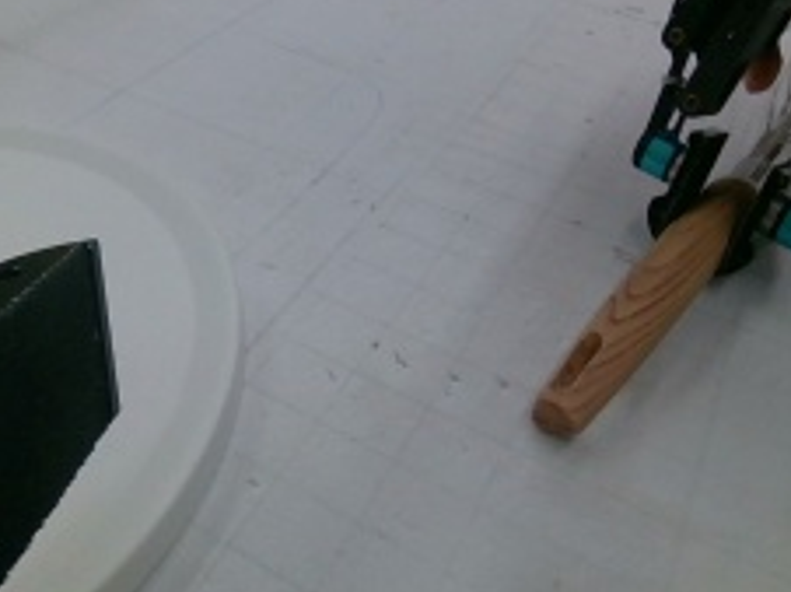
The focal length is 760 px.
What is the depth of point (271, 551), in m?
0.179
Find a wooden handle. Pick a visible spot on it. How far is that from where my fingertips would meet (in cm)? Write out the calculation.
Where the fingertips would meet: at (464, 281), depth ≈ 11.4 cm
Wooden handle: at (642, 310), depth ≈ 22.0 cm
Forward = object depth − fingertip depth = 22.0 − 11.4 = 10.6 cm
Right of the fingertips ≈ 6.1 cm
Down from the fingertips ≈ 1.5 cm
Straight-line distance = √(forward² + right² + down²) = √(10.6² + 6.1² + 1.5²) = 12.3 cm
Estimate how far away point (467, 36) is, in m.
0.379
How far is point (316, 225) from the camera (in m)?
0.266
